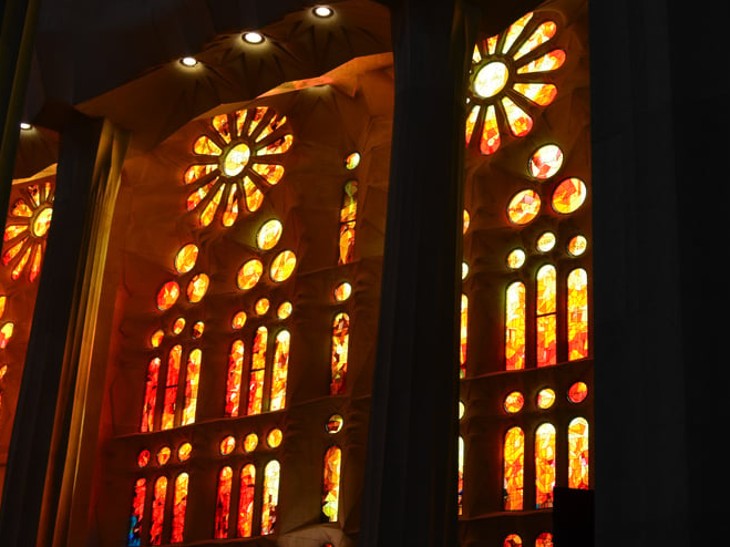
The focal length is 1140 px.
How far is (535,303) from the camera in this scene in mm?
15686

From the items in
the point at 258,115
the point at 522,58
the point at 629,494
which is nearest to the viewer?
the point at 629,494

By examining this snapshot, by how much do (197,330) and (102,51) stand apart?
535cm

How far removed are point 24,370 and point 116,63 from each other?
4702 millimetres

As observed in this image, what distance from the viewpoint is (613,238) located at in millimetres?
4093

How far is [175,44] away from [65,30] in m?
2.20

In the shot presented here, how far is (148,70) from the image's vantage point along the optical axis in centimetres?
1672

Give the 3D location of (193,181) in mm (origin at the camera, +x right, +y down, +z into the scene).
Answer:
(-3199, -1724, 21339)

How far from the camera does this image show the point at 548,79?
54.7 feet

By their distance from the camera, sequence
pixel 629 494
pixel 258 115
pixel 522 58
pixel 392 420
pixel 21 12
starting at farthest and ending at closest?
pixel 258 115, pixel 522 58, pixel 392 420, pixel 21 12, pixel 629 494

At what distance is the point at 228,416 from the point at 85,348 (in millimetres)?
3098

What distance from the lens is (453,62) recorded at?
43.1ft

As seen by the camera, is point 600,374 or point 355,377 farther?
point 355,377

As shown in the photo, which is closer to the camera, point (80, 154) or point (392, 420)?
point (392, 420)

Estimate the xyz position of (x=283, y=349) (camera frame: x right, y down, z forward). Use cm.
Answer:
(-135, 125, 1882)

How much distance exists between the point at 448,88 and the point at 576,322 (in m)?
3.97

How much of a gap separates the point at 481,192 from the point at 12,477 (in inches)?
306

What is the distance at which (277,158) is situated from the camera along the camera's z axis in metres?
20.1

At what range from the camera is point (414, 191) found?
41.0 feet

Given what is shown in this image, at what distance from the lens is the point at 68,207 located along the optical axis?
57.8 feet

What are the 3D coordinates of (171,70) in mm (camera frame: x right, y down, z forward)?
(-2834, -2973, 16745)

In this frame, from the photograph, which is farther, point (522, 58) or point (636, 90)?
point (522, 58)

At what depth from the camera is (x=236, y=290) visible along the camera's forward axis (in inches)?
781
